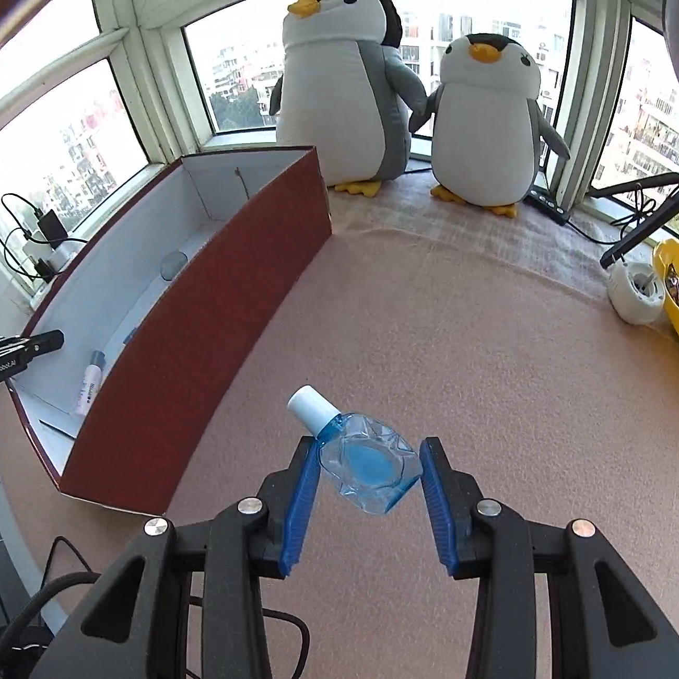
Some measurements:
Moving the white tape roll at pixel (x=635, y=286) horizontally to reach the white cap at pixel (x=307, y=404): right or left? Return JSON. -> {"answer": "left"}
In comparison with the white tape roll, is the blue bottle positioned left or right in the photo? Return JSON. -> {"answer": "left"}
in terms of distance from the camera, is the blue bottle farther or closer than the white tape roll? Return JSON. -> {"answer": "closer"}
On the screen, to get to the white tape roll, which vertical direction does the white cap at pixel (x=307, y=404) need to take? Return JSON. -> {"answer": "up"}
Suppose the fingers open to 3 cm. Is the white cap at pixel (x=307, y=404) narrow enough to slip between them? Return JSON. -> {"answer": true}
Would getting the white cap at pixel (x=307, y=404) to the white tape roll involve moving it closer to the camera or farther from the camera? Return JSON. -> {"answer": "farther"}
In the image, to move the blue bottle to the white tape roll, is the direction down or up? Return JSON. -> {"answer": "up"}
